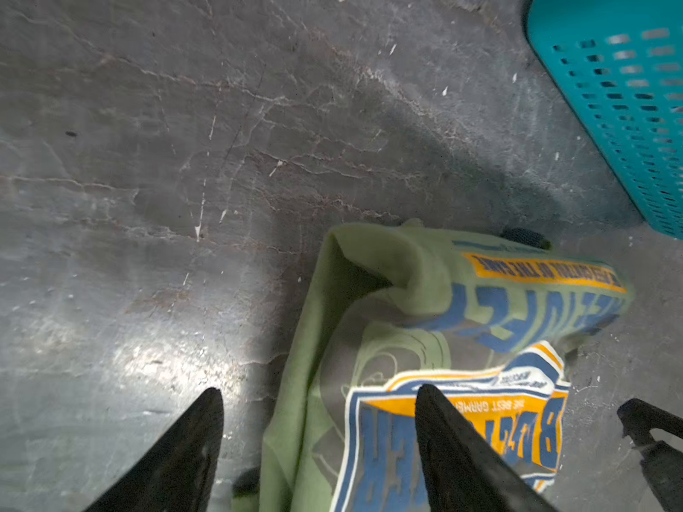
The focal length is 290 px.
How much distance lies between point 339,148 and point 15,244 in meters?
0.133

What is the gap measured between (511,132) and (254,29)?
0.168 meters

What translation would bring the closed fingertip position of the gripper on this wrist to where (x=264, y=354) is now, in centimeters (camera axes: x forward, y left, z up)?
(5.0, 3.3, 0.0)

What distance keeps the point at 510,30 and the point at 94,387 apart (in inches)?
10.96

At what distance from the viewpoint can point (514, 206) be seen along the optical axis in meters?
0.212

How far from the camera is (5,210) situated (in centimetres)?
9.0

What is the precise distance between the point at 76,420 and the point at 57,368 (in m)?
0.024

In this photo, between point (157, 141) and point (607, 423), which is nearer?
point (157, 141)

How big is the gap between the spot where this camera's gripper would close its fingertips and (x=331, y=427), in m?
0.021

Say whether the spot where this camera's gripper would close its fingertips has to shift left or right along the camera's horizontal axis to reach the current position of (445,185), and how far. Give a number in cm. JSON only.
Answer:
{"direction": "right", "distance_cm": 7.0}

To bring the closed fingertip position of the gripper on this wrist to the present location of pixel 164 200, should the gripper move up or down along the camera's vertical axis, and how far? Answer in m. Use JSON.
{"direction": "up", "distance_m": 0.069}

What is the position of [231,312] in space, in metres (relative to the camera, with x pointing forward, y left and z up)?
(0.134, 0.053, -0.025)

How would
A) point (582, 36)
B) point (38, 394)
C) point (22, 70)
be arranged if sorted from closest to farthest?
point (22, 70) < point (38, 394) < point (582, 36)

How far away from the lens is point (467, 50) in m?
0.164

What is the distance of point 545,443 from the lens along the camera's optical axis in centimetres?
21.7

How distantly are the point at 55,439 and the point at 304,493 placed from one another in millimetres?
104

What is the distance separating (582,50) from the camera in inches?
6.51

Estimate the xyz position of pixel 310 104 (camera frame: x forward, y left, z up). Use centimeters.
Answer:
(13.0, 1.5, 6.6)

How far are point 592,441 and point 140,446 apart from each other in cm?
47.6

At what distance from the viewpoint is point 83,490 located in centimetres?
12.0

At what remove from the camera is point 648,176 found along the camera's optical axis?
23.6 centimetres

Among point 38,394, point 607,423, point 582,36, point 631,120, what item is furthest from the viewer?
point 607,423

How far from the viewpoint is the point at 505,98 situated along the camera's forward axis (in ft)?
0.611

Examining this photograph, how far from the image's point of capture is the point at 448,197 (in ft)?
0.595

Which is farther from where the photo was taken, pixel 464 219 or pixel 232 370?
pixel 464 219

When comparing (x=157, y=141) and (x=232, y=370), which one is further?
(x=232, y=370)

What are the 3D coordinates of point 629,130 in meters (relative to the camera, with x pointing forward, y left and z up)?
(0.202, -0.189, 0.078)
